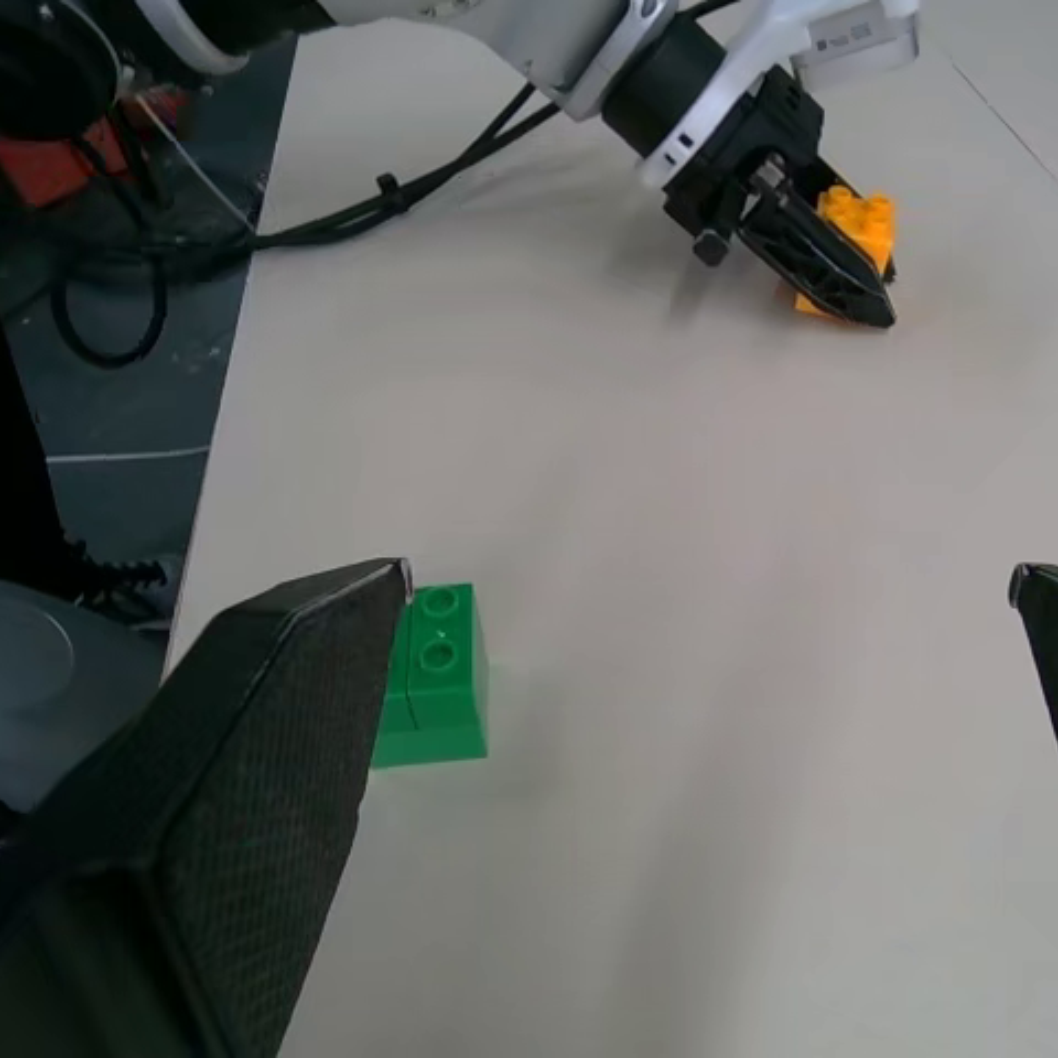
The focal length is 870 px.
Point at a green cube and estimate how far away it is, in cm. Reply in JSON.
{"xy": [437, 684], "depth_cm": 19.8}
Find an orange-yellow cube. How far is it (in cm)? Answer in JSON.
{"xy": [862, 219], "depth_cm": 33.1}
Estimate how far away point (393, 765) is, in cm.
22.9
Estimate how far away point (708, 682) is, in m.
0.246
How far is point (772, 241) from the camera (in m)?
0.314
